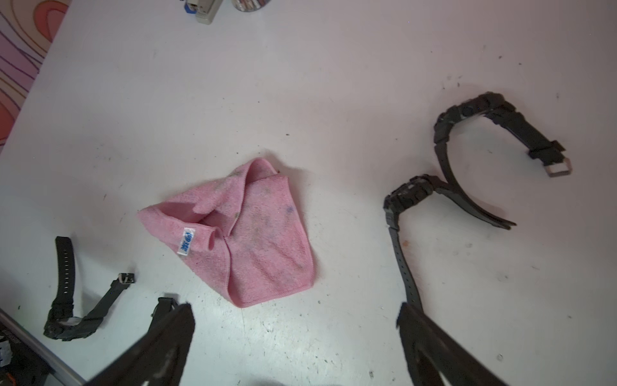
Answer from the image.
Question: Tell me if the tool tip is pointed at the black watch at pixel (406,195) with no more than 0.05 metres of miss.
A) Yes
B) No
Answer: B

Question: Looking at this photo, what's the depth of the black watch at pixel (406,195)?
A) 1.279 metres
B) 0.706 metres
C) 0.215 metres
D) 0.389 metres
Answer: C

